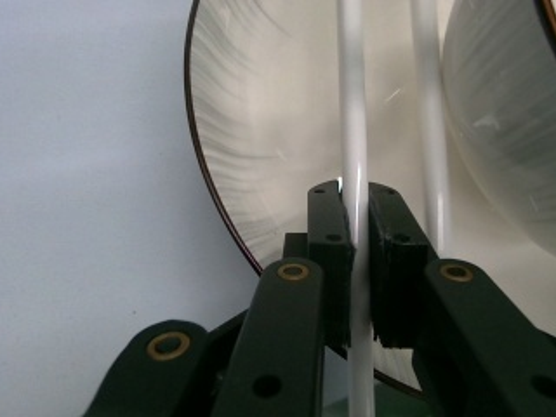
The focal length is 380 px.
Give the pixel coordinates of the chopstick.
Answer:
(353, 131)

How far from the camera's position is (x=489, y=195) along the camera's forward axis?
92 mm

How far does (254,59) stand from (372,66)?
4.5 centimetres

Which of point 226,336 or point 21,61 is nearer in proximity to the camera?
point 226,336

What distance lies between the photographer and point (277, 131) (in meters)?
0.12

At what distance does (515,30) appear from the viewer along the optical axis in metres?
0.06

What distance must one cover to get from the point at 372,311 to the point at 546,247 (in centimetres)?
4.7

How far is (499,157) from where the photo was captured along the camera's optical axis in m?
0.08

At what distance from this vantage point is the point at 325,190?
0.10m

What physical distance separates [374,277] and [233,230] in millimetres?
34

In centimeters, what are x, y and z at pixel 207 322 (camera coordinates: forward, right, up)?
(11.2, -2.0, -3.3)

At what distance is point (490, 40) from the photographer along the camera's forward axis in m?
0.07

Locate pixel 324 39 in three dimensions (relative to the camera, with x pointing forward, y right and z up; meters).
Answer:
(0.134, 0.017, 0.061)

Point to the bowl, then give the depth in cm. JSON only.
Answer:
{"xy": [544, 148], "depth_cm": 6.5}

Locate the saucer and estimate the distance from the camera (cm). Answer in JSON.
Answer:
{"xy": [230, 157], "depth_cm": 10.4}

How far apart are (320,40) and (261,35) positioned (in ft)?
0.08

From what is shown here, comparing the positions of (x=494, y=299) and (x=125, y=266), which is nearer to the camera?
(x=494, y=299)

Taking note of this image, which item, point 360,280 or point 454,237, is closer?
point 360,280

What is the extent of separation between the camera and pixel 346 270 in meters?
0.08

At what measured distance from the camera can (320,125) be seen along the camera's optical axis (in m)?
0.13
